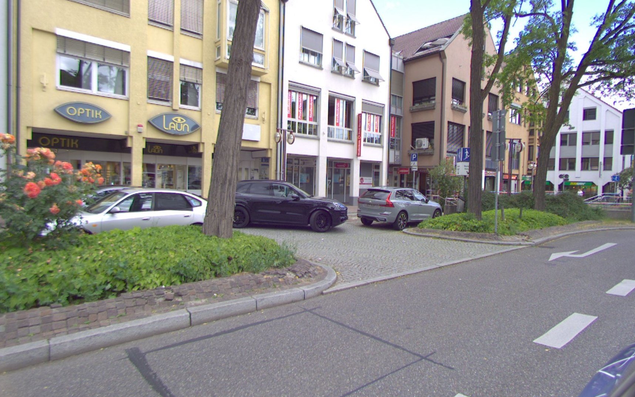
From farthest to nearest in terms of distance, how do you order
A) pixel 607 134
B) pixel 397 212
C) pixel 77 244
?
pixel 607 134 → pixel 397 212 → pixel 77 244

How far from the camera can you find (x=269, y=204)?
41.9 ft

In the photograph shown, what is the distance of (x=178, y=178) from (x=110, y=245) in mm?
15933

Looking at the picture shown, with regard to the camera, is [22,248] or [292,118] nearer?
[22,248]

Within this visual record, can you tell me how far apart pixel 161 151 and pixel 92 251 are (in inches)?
601

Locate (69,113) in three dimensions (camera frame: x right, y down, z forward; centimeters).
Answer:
(-957, -313, 1402)

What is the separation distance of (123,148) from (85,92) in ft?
11.1

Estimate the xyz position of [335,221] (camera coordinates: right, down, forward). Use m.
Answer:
(0.62, 0.76, 12.89)

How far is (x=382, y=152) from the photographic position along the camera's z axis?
88.0 ft

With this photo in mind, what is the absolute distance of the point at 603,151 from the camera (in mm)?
48569

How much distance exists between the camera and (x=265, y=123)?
20129 mm

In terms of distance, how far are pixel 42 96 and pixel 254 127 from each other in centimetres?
914

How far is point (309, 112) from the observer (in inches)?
874

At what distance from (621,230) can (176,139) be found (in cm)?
1912

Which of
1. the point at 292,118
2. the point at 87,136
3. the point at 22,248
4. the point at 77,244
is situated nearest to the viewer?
the point at 22,248

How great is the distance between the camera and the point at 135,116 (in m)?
15.6

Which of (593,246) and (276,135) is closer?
(593,246)

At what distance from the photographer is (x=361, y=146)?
80.9ft

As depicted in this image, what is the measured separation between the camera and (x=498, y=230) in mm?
11597

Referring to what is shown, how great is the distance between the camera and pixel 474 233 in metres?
11.6

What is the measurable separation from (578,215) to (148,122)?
67.7 feet

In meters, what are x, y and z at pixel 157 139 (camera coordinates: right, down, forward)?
(-7.65, -2.71, 17.47)

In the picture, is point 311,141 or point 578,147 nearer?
point 311,141
